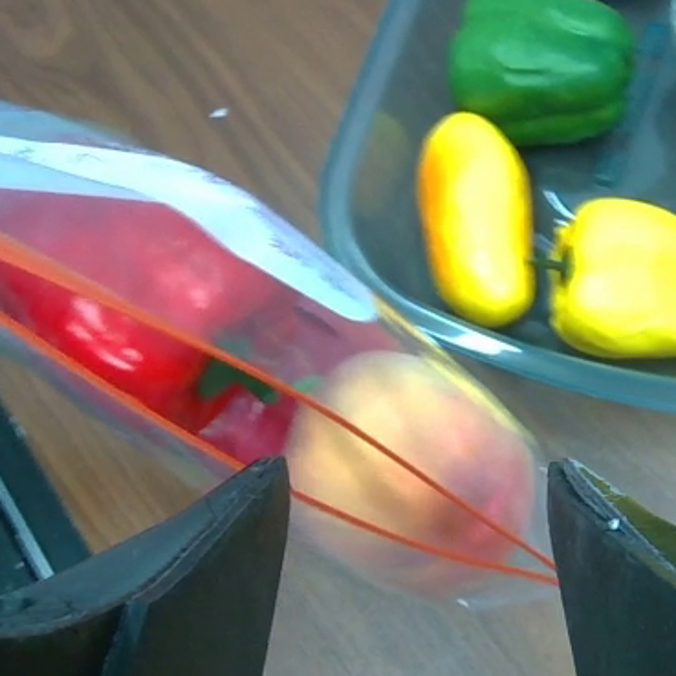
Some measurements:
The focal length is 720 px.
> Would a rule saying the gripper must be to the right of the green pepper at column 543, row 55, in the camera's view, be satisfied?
no
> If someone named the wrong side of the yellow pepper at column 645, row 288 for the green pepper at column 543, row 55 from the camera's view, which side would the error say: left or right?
right
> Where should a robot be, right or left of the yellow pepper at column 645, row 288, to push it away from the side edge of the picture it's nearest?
right
